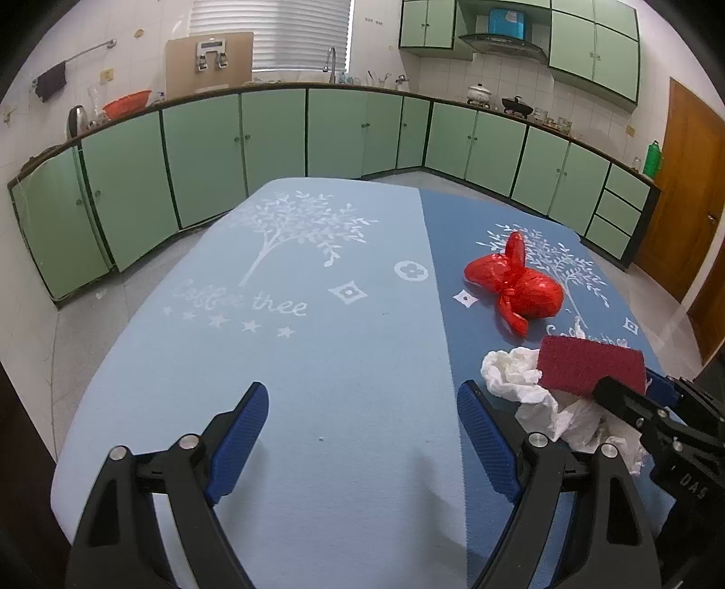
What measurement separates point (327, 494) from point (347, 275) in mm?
181

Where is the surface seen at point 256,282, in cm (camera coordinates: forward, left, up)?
(23.3, 9.5, 2.3)

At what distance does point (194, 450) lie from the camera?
63mm

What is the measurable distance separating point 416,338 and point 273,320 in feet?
0.351

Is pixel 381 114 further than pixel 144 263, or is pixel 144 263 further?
pixel 381 114

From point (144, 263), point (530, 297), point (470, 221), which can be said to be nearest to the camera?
point (530, 297)

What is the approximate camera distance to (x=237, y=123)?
3.679ft

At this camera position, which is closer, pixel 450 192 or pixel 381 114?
pixel 381 114

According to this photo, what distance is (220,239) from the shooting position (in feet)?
0.937

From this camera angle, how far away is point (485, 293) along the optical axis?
24.6 cm

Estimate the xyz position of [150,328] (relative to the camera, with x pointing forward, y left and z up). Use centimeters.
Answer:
(18.3, 17.9, -1.7)

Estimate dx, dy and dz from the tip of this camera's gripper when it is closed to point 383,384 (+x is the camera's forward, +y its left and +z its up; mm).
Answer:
(39, -13, -13)

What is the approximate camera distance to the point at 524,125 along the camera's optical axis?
5.056 feet

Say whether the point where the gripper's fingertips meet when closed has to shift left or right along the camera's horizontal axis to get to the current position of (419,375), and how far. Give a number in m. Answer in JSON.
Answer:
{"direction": "right", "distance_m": 0.037}

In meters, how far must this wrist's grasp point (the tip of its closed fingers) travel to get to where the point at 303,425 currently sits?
0.048

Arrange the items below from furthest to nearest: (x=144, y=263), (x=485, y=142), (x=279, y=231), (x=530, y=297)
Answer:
(x=485, y=142), (x=144, y=263), (x=279, y=231), (x=530, y=297)

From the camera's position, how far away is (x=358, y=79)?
73.25 inches

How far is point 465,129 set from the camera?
192.4 cm

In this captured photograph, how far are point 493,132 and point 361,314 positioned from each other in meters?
2.377

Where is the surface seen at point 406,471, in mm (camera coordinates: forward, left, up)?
(129, -23, -87)

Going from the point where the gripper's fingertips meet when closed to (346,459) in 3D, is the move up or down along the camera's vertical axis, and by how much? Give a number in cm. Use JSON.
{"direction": "down", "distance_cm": 4.6}

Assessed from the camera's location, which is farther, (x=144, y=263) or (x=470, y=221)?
(x=144, y=263)

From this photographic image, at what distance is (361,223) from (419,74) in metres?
3.230

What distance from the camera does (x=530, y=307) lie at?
0.205m

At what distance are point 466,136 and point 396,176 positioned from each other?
0.736 meters

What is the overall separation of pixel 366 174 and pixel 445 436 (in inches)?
84.67

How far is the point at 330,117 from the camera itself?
147.0 centimetres
